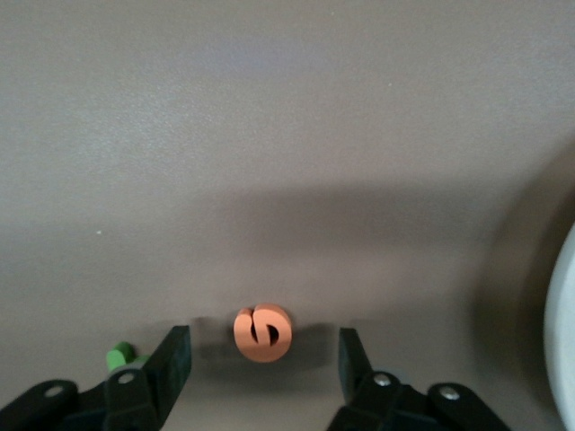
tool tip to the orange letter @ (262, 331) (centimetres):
1.2
